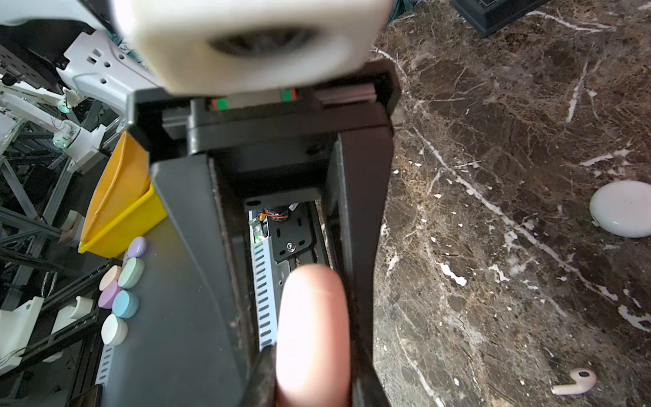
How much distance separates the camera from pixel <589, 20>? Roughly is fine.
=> Its depth is about 39 centimetres.
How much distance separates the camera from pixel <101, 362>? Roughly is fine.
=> Its depth is about 54 centimetres.
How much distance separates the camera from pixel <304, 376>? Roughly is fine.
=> Its depth is about 7 centimetres.
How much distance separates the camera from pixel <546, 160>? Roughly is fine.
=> Its depth is about 34 centimetres.
